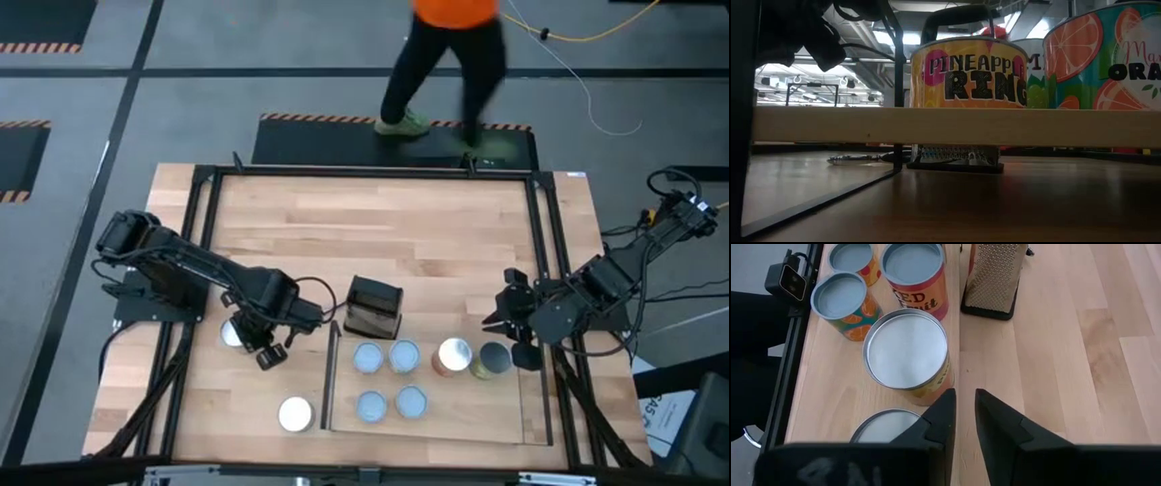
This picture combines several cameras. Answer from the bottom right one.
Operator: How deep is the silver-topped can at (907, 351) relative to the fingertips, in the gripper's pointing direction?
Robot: Roughly 6.8cm
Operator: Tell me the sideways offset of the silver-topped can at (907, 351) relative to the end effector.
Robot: 4.1cm to the left
